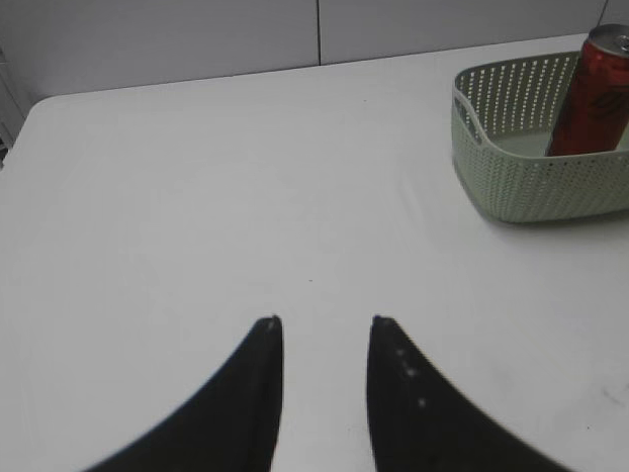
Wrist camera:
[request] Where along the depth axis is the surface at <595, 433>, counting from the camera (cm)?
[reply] roughly 32.9 centimetres
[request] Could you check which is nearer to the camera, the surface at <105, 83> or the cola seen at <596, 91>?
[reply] the cola seen at <596, 91>
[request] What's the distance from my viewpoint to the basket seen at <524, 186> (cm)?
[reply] roughly 39.9 centimetres
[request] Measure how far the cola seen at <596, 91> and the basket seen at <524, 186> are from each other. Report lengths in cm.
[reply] roughly 9.3 centimetres
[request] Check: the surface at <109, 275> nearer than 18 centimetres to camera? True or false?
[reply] false
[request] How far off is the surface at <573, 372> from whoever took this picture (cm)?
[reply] roughly 35.6 centimetres
